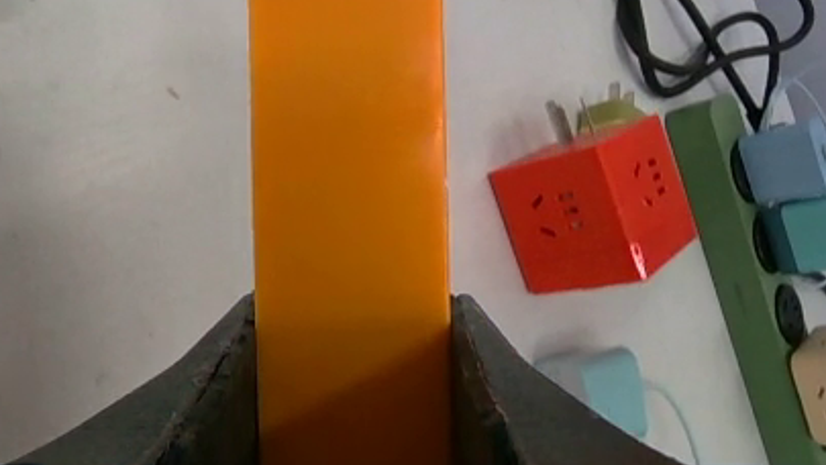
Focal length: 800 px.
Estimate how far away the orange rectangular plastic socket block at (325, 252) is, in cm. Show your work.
Actual span ≈ 3.0 cm
Edges: (256, 254), (448, 249)
Apparent span = √((448 − 256)² + (254 − 249)²) = 192 px
Depth = focal length × actual span / apparent span = 800 × 3.0 / 192 = 12.5 cm
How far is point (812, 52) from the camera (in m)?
0.667
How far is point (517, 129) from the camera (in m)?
0.374
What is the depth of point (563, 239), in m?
0.334
